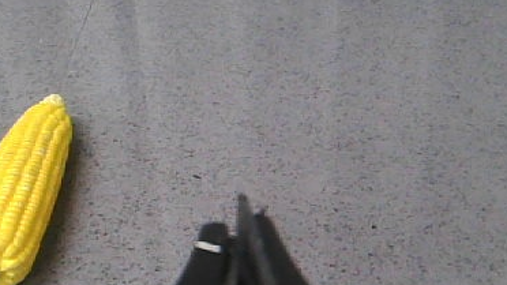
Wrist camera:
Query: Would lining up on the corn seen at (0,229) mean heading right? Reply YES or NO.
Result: NO
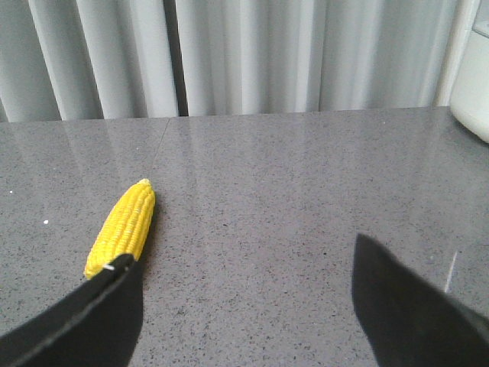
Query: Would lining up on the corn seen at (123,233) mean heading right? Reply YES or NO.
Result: NO
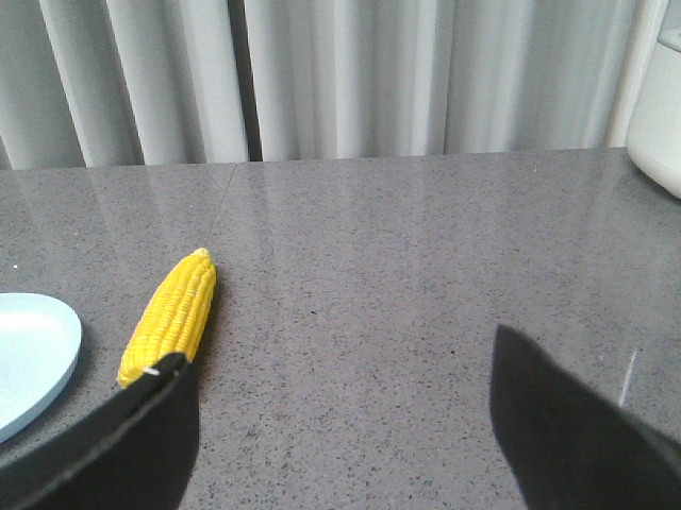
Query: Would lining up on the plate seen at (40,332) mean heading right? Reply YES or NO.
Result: NO
